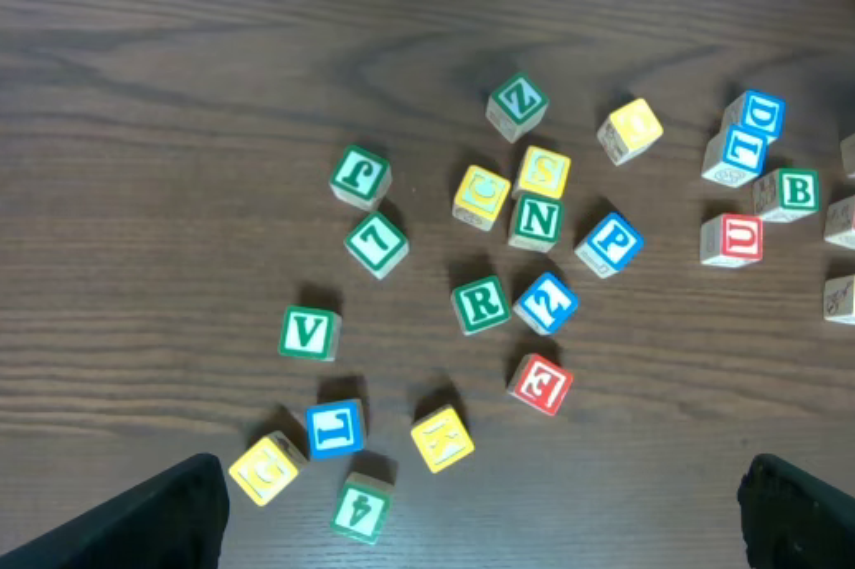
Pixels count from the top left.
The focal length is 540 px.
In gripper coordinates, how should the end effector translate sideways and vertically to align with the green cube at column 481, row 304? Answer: 0.1 centimetres right, 8.3 centimetres down
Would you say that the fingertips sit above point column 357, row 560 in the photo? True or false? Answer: true
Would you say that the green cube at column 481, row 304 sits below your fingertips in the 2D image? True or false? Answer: false
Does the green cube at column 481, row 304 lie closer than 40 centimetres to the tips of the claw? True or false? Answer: true
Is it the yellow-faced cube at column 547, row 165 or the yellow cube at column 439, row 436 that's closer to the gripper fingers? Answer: yellow cube
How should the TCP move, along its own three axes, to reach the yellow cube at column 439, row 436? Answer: 2.4 centimetres left, 15.0 centimetres down, 18.8 centimetres forward
